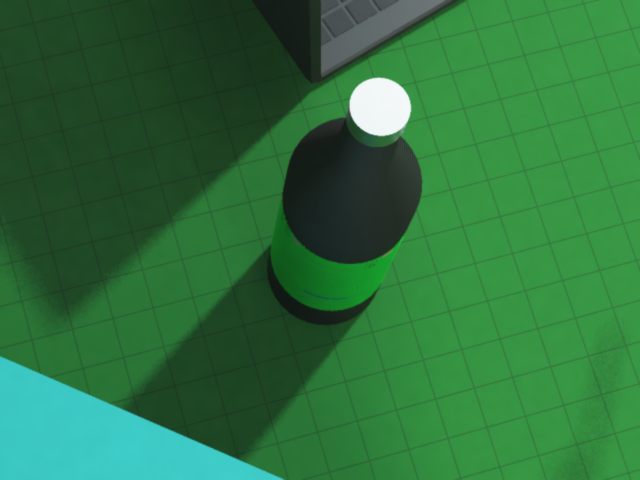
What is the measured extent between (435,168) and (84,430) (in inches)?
17.97

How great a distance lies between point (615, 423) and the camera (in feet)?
3.560

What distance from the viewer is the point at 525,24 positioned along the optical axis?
3.808ft

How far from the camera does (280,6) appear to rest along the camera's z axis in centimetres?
106.3

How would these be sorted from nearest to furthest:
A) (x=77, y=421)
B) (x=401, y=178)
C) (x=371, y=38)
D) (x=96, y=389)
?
(x=77, y=421)
(x=401, y=178)
(x=96, y=389)
(x=371, y=38)

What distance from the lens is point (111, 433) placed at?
2.389ft

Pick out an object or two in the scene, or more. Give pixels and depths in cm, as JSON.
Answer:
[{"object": "bottle", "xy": [345, 208], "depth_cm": 88.6}]

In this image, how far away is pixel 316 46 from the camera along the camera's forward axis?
3.471 ft

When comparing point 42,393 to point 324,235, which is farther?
point 324,235

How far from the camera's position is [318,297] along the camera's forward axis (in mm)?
1021

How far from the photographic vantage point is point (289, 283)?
3.376ft

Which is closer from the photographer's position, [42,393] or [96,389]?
[42,393]

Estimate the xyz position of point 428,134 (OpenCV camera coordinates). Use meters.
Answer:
(0.074, -0.072, 1.131)

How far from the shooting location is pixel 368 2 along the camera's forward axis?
114.1 centimetres

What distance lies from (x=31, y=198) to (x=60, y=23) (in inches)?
4.99

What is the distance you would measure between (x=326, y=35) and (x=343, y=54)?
18 mm

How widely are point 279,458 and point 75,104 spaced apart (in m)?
0.275

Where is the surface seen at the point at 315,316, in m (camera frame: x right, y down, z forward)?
(-0.003, 0.049, 1.067)
